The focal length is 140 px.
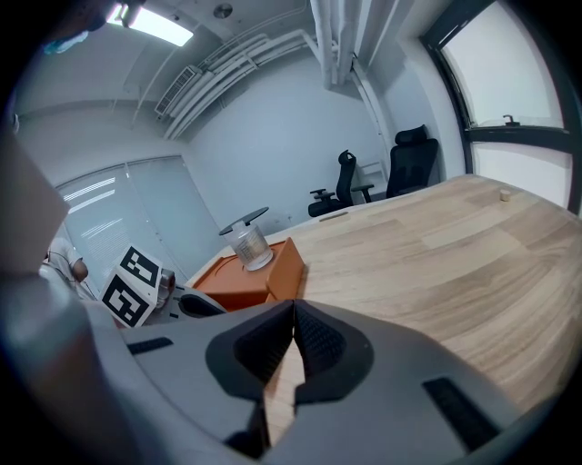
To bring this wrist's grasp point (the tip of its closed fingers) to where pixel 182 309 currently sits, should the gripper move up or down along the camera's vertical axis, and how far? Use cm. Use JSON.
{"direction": "down", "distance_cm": 5.6}

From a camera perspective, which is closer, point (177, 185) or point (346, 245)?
point (346, 245)

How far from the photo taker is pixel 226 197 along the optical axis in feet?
7.80

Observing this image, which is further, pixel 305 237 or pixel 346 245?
pixel 305 237

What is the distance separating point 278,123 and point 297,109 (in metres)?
0.34

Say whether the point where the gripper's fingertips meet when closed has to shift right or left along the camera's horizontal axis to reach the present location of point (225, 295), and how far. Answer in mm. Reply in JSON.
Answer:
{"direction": "left", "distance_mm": 119}

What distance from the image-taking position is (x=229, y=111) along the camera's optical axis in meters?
1.73

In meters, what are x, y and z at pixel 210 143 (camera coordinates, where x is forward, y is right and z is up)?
(2.010, -1.487, 1.614)

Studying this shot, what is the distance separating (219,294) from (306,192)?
202.0 centimetres

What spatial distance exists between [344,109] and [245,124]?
1.49 m

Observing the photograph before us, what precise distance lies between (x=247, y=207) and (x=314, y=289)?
236.9 cm

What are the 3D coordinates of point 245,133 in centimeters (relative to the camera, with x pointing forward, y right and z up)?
(185.9, -76.2, 157.4)

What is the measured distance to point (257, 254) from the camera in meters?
0.26

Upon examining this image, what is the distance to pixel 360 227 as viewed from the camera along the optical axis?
1.233 ft

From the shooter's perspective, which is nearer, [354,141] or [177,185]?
[354,141]

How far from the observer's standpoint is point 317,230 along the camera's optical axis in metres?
0.49

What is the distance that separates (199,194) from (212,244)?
0.98 m

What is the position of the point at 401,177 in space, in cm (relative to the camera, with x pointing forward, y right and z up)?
(101.2, 99.1, 49.8)

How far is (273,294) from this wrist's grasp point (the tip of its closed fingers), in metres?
0.10

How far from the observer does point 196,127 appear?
75.73 inches

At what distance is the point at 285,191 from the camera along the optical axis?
2.14m

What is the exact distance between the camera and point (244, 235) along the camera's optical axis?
245mm

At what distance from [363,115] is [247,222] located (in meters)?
2.10

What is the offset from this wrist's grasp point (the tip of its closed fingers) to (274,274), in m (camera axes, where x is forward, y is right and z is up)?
(0.106, -0.023, -0.015)

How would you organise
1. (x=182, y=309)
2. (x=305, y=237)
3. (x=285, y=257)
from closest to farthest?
(x=182, y=309) < (x=285, y=257) < (x=305, y=237)

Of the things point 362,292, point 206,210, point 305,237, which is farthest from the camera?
point 206,210

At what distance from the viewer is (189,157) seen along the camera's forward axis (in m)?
2.09
